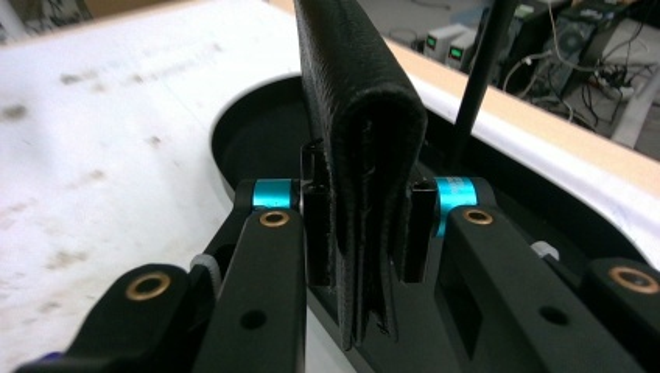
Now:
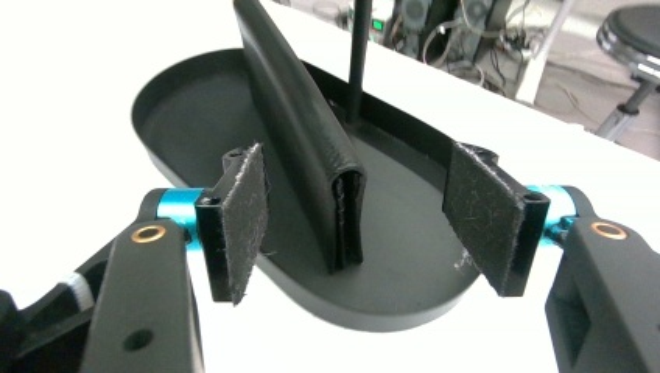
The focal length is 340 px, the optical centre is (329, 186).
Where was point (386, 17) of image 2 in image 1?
[466, 46]
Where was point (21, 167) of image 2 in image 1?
[103, 182]
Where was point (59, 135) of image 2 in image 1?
[142, 153]
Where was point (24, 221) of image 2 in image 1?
[96, 243]
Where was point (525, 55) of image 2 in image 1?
[625, 93]
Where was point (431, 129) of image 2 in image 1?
[559, 193]
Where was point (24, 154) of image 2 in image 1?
[108, 169]
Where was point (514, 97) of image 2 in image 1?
[610, 138]
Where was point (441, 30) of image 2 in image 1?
[527, 61]
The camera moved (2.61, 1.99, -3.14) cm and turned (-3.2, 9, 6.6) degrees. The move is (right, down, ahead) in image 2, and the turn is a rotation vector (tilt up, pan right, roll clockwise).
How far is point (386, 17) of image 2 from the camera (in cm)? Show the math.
Match in image 1: (466, 46)
Lens distortion: small
With the camera's turn undone = (466, 46) rotated by (3.2, -9, -6.6) degrees = (393, 19)
Parallax in x = 393 - 386 = 7 px, too small to triangulate
Depth by eye ≈ 155.9 cm
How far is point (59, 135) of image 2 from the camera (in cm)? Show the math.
Match in image 1: (142, 153)
Lens distortion: small
With the camera's turn undone = (142, 153) rotated by (3.2, -9, -6.6) degrees = (60, 157)
Parallax in y = 157 - 135 = 22 px
Pixels from centre = 157 - 186 = -29 px
Depth = (focal length × move down - pixels from centre × move ahead) / parallax = (340 × 1.99 - (-29) × (-3.14)) / 22 = (676.6 - 91.06) / 22 = 585.54 / 22 = 26.6 cm
